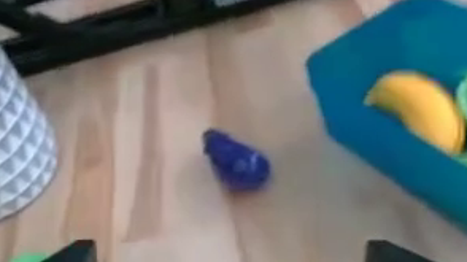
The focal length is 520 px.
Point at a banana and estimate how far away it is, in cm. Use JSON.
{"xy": [405, 94], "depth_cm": 38.8}
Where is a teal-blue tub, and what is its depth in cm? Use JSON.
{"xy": [429, 35], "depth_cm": 42.2}
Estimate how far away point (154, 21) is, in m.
0.586
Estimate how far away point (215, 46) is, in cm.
55.5
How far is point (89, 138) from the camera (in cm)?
50.2
